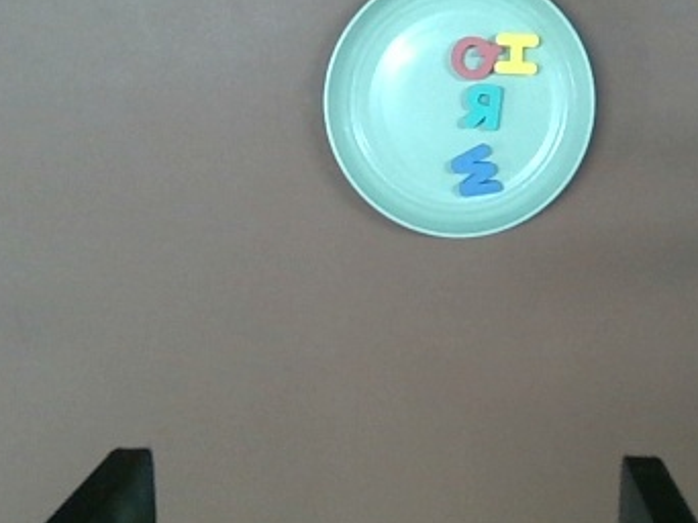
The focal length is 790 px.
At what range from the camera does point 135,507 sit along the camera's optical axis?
0.151 meters

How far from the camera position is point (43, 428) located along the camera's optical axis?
0.708 metres

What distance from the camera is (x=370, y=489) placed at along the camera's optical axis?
26.96 inches

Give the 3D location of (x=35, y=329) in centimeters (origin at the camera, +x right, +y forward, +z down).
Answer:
(-25.5, 68.6, 5.4)

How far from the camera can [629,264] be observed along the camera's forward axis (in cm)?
60.9

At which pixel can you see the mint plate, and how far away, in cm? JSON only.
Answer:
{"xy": [392, 137], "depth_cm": 60.1}

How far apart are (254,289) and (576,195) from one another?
0.267m

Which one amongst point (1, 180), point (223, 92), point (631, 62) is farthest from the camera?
point (1, 180)

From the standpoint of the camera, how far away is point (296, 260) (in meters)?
0.642

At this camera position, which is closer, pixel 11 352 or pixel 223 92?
pixel 223 92

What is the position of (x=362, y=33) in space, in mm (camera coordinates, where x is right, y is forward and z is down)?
(10, 575, -168)

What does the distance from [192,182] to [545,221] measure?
0.916ft

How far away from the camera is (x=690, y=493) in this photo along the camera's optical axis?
0.650m

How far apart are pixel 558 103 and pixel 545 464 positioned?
30.0 centimetres

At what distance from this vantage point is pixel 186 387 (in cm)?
68.2

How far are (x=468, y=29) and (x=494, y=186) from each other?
0.120 metres

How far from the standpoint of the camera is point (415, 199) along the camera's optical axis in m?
0.605

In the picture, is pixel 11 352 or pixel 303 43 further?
pixel 11 352
